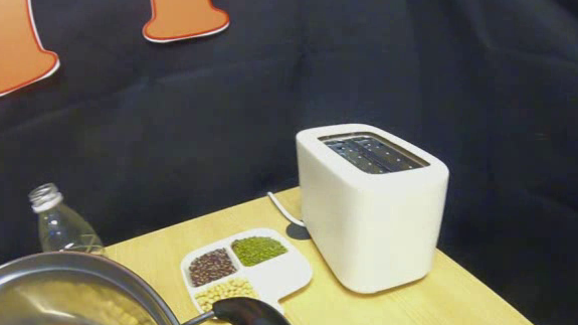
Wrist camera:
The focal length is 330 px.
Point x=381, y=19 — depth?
Around 700 mm
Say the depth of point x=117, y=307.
Around 143 mm
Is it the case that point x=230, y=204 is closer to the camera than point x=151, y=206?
No
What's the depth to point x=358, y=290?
Around 333 mm
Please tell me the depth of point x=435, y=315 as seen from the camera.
Around 298 mm
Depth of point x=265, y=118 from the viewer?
Around 684 mm
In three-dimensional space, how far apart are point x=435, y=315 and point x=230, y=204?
Around 501 mm
